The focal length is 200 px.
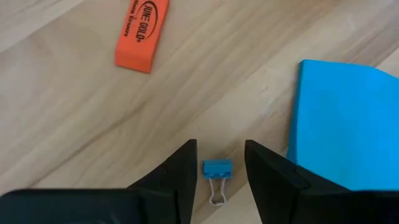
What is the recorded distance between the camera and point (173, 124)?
106 millimetres

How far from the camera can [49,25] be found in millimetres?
105

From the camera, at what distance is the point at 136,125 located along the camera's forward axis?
0.104 metres

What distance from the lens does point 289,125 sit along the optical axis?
112 millimetres

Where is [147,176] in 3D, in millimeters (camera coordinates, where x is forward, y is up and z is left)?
(65, -21, 17)

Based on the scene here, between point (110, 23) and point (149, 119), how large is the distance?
0.184 ft

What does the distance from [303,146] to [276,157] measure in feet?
0.111

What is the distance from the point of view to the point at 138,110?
0.344 feet

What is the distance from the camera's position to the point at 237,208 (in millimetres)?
105

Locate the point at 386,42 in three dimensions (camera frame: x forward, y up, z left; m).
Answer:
(0.123, 0.044, -0.115)

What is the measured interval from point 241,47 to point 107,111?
8.1 cm

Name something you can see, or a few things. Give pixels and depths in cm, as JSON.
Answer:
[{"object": "orange-red eraser", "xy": [142, 31], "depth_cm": 10.6}, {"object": "small blue binder clip", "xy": [217, 168], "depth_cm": 10.2}]

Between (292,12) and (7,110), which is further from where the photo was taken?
(292,12)

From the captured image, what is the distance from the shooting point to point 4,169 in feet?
0.314

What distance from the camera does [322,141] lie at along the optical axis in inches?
4.09

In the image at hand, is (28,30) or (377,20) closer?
(28,30)

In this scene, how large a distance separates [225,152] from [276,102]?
0.040 metres
